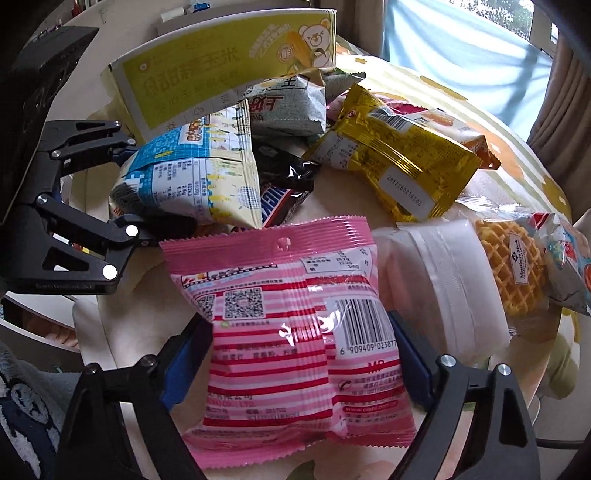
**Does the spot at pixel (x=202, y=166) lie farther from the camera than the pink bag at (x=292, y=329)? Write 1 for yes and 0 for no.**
1

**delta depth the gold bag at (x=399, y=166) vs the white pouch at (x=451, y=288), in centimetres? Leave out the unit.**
3.7

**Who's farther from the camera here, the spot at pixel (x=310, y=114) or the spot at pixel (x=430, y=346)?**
spot at pixel (x=310, y=114)

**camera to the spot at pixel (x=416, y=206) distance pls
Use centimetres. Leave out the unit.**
13.2

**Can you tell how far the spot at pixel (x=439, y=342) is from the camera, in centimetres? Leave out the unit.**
8.6

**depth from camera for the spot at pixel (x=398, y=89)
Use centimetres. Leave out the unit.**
65.4

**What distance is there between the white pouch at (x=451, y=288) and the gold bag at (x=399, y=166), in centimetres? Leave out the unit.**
8.3

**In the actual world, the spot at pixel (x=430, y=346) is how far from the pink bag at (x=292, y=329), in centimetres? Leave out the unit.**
5.6

